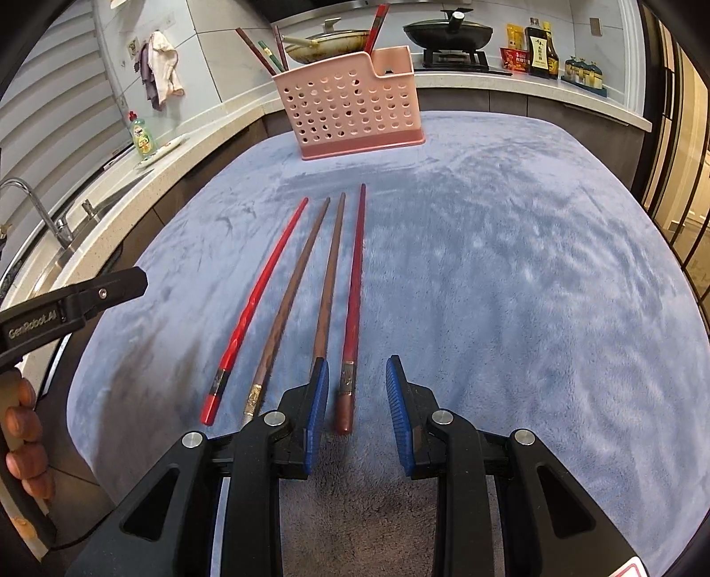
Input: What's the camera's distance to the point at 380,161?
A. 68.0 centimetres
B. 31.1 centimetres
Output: B.
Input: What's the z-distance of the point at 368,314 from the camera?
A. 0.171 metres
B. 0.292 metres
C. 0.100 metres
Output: A.
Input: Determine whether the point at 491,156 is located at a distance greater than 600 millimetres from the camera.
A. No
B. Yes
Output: A.
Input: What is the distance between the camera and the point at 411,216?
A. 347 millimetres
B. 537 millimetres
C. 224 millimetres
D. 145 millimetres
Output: C.
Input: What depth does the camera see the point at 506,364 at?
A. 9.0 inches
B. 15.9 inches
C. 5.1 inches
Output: C.
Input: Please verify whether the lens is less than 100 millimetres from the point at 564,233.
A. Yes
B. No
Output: B.
